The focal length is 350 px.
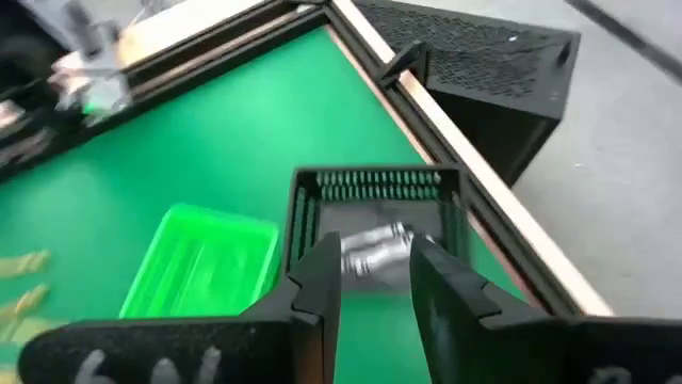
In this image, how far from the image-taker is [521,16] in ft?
5.21

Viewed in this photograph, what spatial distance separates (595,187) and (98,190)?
4.708 ft

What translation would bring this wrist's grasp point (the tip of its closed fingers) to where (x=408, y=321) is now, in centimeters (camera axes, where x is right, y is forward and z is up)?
(4.7, 20.0, -9.7)

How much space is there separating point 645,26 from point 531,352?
2065mm

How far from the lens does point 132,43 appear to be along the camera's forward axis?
49.8 centimetres

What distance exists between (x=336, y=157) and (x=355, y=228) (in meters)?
0.09

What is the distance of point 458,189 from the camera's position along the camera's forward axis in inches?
12.61

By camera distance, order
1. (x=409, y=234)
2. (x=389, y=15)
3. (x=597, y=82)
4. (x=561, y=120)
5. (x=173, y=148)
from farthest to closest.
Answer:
1. (x=597, y=82)
2. (x=389, y=15)
3. (x=561, y=120)
4. (x=173, y=148)
5. (x=409, y=234)

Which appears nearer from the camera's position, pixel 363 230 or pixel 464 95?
pixel 363 230

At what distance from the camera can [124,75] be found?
1.479 feet

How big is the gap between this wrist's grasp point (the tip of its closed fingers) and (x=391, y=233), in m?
0.23

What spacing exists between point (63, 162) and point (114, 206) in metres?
0.11

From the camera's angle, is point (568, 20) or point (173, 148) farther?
point (568, 20)

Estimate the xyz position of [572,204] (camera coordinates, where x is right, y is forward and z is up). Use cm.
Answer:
(80.1, 119.7, -3.7)

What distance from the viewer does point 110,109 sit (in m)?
0.43

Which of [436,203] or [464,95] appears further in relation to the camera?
[464,95]

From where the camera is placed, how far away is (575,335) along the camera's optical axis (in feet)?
0.13

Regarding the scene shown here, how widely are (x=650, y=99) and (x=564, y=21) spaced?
505 mm

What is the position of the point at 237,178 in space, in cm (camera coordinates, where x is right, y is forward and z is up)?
(-12.3, 39.4, 1.7)

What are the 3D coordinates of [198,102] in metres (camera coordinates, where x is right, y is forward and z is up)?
(-0.190, 0.446, 0.118)

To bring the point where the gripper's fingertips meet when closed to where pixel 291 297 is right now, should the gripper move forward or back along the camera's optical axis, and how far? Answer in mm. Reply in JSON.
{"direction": "back", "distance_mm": 43}

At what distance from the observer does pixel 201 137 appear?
0.42 m

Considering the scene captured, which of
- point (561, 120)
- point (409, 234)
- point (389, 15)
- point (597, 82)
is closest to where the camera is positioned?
point (409, 234)

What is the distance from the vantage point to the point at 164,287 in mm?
319

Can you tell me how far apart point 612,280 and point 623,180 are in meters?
0.38

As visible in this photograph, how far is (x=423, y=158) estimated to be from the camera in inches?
14.86

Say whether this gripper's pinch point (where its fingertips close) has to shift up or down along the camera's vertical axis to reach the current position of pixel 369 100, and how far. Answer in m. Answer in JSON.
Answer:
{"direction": "up", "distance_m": 0.130}
